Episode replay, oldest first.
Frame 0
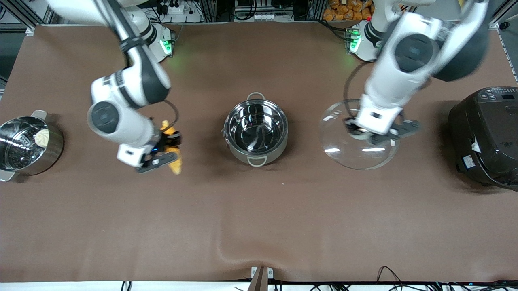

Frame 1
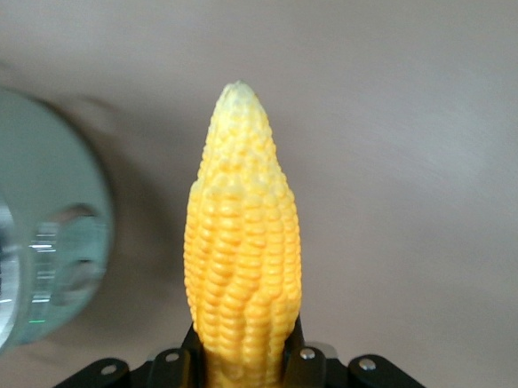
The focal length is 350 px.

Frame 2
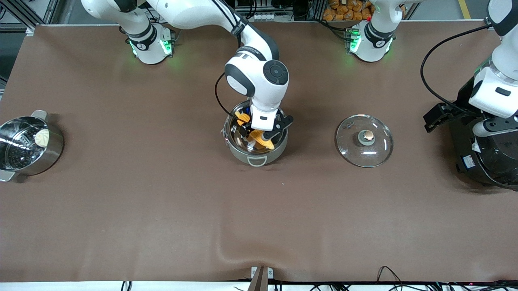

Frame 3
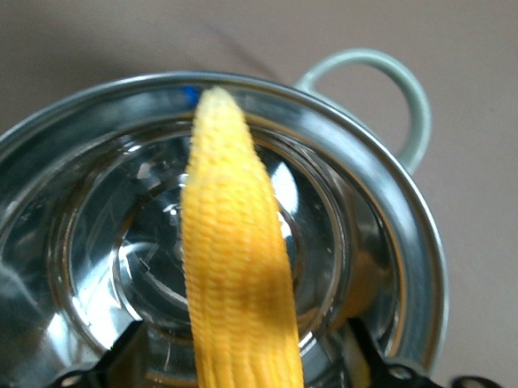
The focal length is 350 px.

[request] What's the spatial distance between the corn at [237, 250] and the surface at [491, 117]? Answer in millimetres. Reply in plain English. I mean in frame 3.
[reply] Somewhere around 272 mm.
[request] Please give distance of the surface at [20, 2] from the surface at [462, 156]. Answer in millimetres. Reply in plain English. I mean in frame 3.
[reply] Around 361 mm.
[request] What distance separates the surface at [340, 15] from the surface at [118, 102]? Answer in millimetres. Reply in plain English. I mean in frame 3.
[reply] Close to 197 mm.
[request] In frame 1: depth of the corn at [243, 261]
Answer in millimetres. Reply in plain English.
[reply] I'd estimate 115 mm.
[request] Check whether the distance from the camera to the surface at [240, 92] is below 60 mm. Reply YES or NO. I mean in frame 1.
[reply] NO
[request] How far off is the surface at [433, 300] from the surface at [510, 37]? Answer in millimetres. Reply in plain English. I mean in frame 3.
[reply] Straight line: 250 mm.
